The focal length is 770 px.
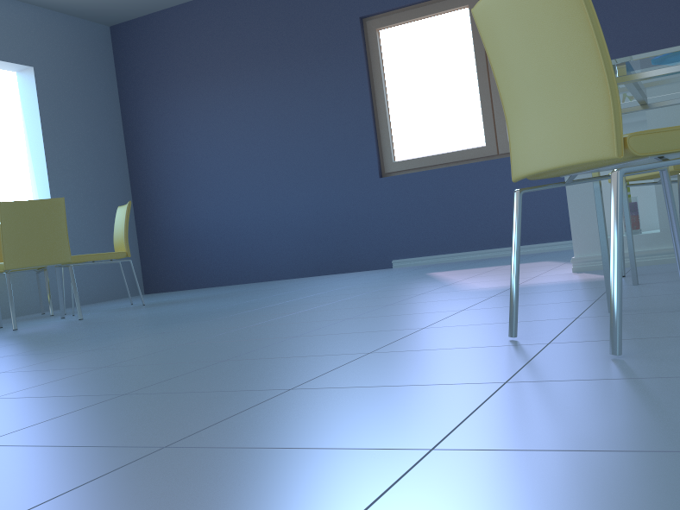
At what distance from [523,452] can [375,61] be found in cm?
544

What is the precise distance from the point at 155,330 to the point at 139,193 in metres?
4.32

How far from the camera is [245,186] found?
21.4 ft

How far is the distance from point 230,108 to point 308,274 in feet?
5.20

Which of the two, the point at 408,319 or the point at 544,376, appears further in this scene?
the point at 408,319

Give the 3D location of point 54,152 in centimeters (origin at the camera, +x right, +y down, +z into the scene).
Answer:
(-235, -85, 629)

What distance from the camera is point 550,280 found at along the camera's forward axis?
3.02 metres

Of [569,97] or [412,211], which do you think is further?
[412,211]

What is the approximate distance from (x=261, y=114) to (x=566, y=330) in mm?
5072

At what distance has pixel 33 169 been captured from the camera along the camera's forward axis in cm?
626

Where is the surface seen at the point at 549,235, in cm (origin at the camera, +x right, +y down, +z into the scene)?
(149, -14, 546)

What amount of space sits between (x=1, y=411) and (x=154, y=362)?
0.52 m

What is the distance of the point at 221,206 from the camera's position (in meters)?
6.65

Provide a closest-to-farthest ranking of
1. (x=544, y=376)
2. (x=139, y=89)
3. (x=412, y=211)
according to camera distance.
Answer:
1. (x=544, y=376)
2. (x=412, y=211)
3. (x=139, y=89)

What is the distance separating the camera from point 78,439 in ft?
3.83

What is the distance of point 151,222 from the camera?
23.0ft

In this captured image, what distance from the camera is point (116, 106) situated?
703 centimetres

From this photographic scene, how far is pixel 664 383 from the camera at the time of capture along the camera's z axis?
106cm

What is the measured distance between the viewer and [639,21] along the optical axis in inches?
201

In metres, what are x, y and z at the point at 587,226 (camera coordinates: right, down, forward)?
(1.04, -0.12, 3.23)

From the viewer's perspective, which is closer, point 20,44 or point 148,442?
point 148,442

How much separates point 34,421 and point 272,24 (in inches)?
213

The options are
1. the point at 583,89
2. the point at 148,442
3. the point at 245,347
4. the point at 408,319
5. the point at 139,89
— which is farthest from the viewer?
the point at 139,89
